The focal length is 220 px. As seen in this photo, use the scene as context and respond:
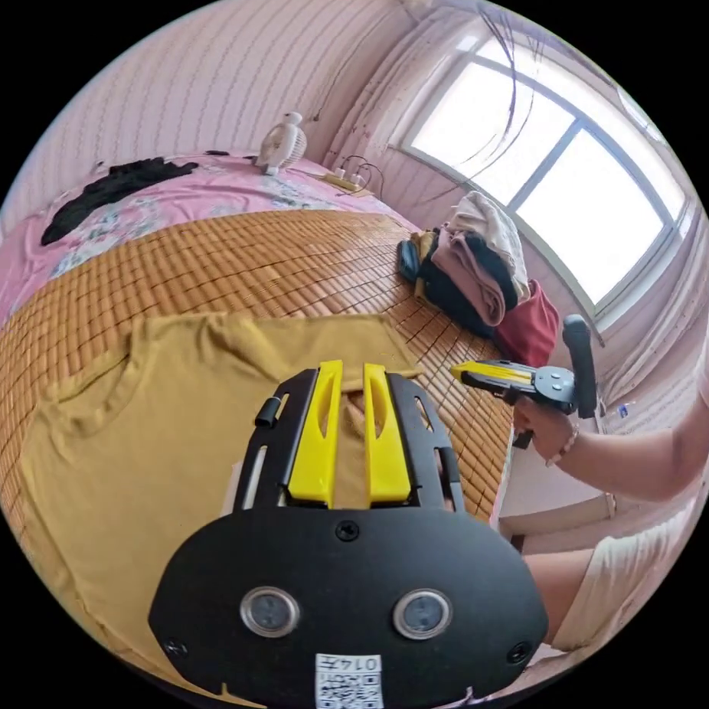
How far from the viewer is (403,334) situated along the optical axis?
42.1cm

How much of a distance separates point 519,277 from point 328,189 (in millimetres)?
913

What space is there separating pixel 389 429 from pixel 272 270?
1.261 feet

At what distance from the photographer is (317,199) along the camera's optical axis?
709 mm

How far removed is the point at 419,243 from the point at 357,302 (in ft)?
1.19

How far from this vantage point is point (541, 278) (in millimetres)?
1167

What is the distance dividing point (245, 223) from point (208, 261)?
0.18m

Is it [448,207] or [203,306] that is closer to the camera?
[203,306]

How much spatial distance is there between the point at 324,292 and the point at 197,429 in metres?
0.30

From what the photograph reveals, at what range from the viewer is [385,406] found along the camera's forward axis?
3.61 inches

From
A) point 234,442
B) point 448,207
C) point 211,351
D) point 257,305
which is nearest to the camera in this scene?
point 234,442

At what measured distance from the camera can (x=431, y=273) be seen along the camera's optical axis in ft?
1.62

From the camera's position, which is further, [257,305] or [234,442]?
[257,305]

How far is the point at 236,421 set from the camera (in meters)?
0.21

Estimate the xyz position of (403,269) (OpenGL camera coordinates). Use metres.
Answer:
(0.134, 0.231, -0.556)

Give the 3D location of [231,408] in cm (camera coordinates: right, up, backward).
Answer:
(-13.9, -6.0, -21.6)

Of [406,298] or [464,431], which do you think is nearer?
[464,431]

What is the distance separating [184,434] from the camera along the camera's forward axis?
17.5 centimetres

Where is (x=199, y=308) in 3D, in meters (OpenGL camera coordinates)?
(-0.226, 0.069, -0.264)

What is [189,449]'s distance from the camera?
0.17 meters

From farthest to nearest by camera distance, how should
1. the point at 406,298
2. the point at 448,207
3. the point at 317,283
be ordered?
the point at 448,207, the point at 406,298, the point at 317,283

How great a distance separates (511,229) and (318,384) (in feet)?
2.46

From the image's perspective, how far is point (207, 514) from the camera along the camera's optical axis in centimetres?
14.3
